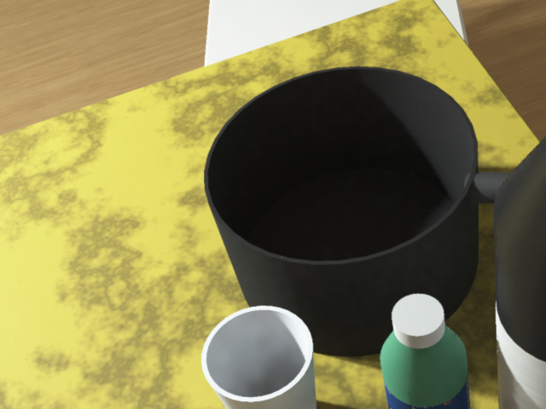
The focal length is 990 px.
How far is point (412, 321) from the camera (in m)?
0.569
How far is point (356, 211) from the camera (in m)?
0.825
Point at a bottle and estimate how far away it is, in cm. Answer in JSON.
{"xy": [424, 359], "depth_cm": 57.8}
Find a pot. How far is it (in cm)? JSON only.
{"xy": [350, 200], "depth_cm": 83.5}
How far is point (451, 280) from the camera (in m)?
0.713
